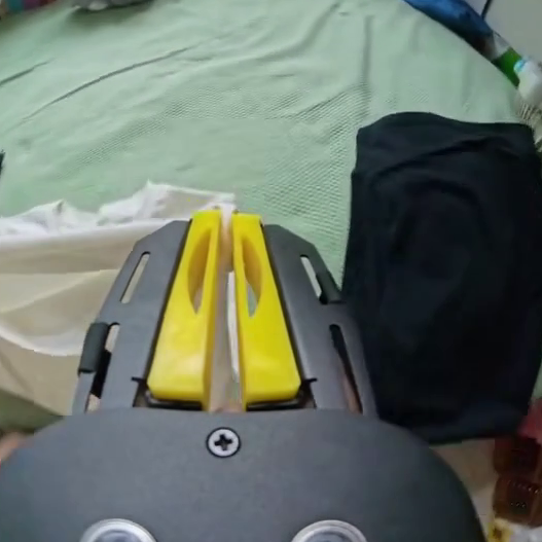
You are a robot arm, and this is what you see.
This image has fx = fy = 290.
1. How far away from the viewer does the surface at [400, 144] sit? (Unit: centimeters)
32.2 centimeters
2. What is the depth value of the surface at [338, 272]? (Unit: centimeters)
34.9 centimeters
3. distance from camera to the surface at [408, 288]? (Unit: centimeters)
27.6 centimeters
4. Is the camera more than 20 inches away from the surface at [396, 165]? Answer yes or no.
no
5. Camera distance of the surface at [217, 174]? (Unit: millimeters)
394 millimeters
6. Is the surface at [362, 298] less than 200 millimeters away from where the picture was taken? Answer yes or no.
no
